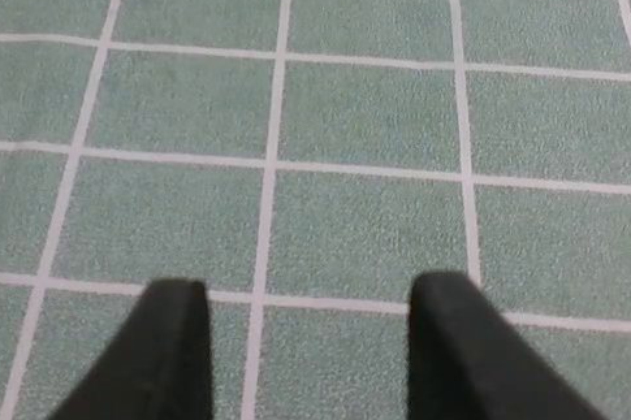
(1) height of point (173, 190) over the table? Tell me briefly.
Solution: Relative to the table, the height of point (173, 190) is 0 mm.
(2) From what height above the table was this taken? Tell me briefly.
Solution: The lens's height over the table is 217 mm.
